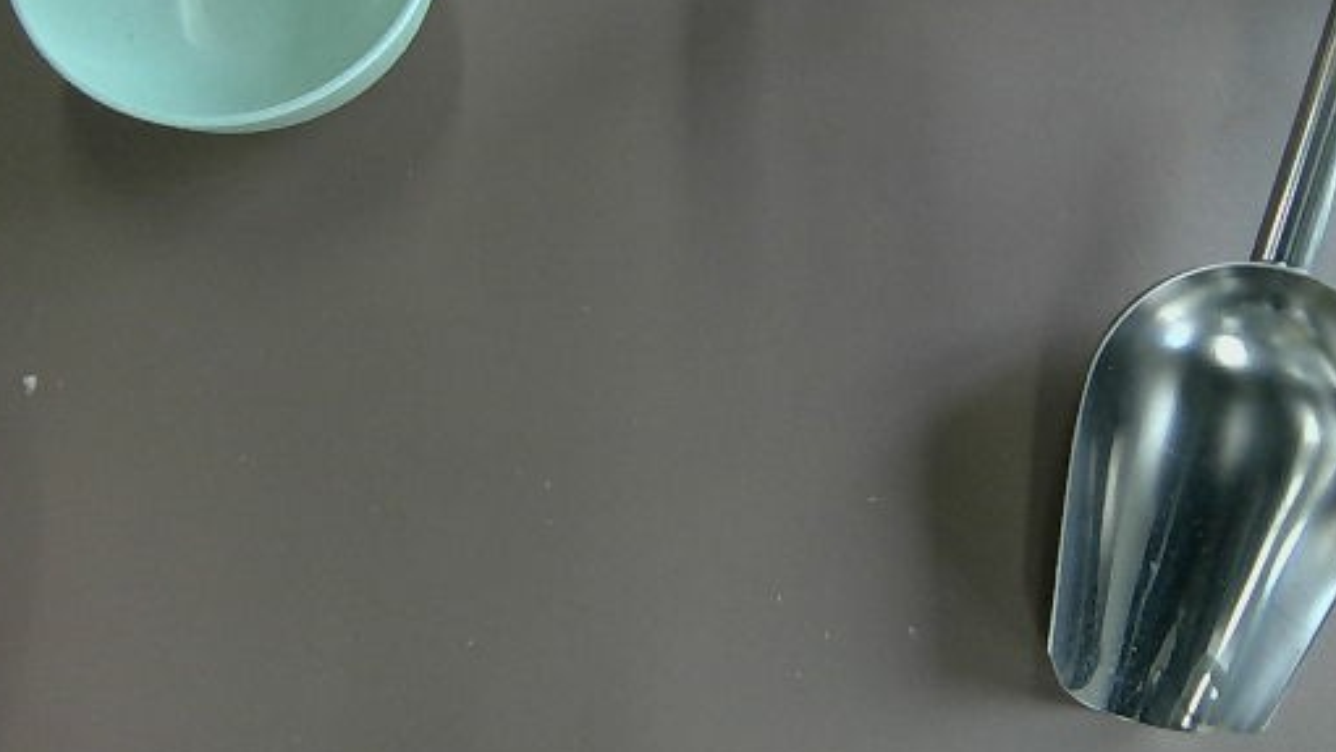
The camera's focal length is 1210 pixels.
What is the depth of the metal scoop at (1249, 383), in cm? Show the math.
True size ≈ 21.1 cm
Edges: (1181, 728), (1316, 52)
Size in pixels = √((1316 − 1181)² + (728 − 52)²) = 689 px
Distance = focal length × true size / size in pixels = 1210 × 21.1 / 689 = 37.1 cm
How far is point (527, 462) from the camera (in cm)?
39.6
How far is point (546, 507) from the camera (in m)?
0.39
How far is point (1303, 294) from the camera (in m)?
0.37
